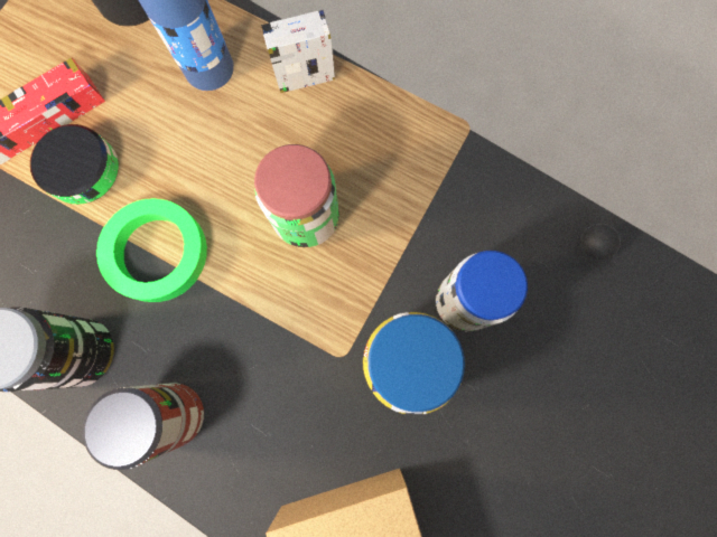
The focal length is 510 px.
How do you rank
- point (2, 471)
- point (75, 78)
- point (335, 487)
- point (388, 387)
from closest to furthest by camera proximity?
1. point (388, 387)
2. point (335, 487)
3. point (75, 78)
4. point (2, 471)

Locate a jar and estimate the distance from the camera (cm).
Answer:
(298, 195), 46.4 cm

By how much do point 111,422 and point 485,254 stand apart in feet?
1.130

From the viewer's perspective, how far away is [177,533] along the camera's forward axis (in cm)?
119.4

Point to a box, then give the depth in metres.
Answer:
(300, 50), 0.542 metres

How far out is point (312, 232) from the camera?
0.513m

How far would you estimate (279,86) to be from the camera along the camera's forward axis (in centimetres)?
59.5

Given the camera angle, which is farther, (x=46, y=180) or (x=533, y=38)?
(x=533, y=38)

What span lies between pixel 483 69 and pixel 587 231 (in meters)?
1.011

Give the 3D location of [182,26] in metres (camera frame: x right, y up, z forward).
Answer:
(-0.171, 0.236, 0.498)

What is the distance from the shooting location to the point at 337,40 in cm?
143.5

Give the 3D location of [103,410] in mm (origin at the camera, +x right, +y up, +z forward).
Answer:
(-211, -117, 424)

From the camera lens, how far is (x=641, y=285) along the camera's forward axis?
1.849 ft

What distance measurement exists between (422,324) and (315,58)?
0.328 meters

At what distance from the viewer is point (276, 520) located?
1.538 ft

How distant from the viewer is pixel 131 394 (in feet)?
1.397

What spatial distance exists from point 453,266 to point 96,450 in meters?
0.383

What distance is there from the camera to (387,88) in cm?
61.0
